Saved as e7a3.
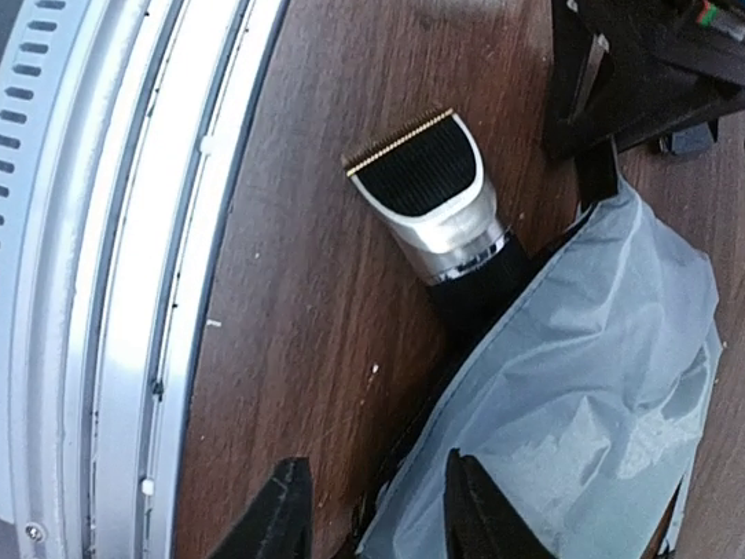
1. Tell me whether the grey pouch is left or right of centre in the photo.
right
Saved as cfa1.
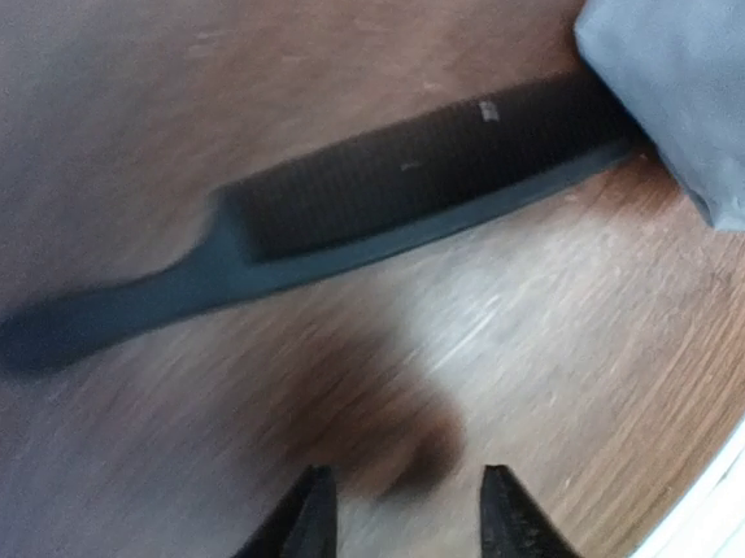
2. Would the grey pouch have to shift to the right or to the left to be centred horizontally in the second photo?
left
